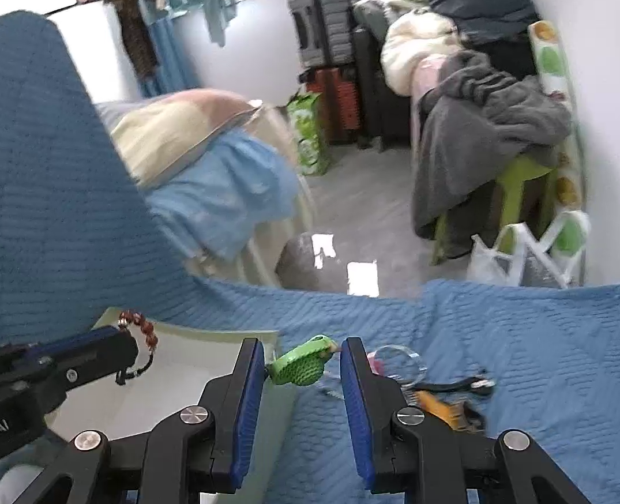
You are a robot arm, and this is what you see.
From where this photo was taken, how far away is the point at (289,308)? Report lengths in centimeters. That's 49 cm.
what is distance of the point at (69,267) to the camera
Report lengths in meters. The point at (69,267) sits about 0.35 m away.
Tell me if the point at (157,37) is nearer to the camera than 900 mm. Nope
